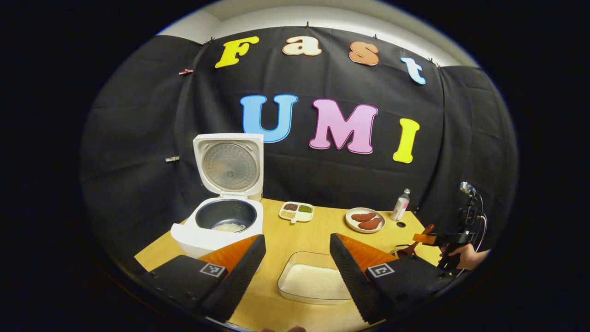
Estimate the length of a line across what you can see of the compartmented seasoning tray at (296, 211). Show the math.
Real size ≈ 16.2 cm
Edges: (279, 210), (312, 215)
Apparent size = √((312 − 279)² + (215 − 210)²) = 33 px
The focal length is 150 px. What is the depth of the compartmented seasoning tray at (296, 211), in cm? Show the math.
Depth = focal length × real size / apparent size = 150 × 16.2 / 33 = 73.6 cm
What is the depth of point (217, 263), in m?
0.075
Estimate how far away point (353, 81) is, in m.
0.616
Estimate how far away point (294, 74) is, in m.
0.654
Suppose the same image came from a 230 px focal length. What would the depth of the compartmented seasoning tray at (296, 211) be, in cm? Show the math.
Depth = focal length × real size / apparent size = 230 × 16.2 / 33 = 112.9 cm
